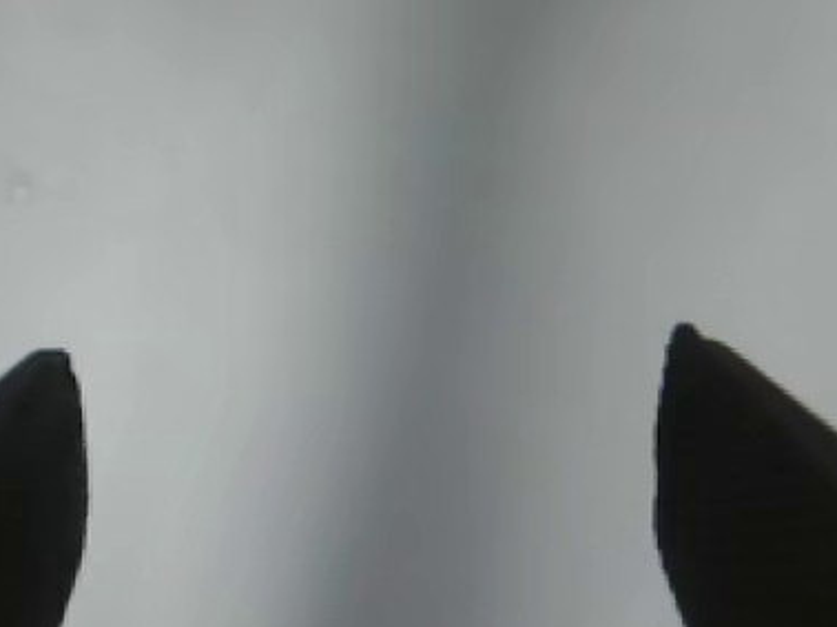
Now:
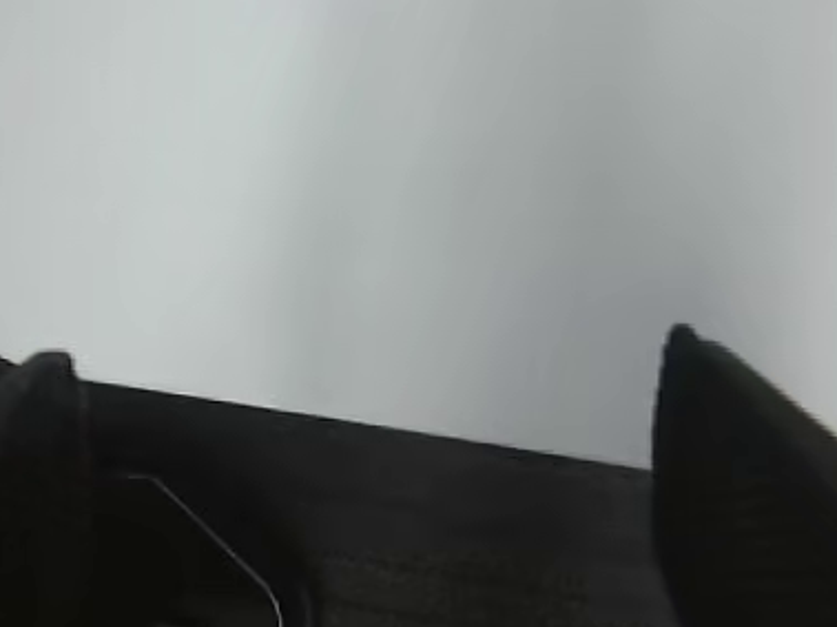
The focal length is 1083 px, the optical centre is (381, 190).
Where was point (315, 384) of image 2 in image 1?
out of view
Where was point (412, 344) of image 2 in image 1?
out of view
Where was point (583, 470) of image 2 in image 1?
out of view
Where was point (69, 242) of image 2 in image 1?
out of view
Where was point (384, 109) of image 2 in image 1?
out of view
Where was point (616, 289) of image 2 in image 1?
out of view
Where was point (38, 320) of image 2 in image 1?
out of view
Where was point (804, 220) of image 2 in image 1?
out of view
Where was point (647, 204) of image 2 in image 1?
out of view
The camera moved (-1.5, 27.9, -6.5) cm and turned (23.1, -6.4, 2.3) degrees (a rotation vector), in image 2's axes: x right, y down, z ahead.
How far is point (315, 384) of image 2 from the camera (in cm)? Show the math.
Same point in image 1: out of view, so can't triangulate
Depth by eye ≈ 27.8 cm
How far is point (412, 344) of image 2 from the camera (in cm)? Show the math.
Same point in image 1: out of view, so can't triangulate
Depth by eye ≈ 28.0 cm
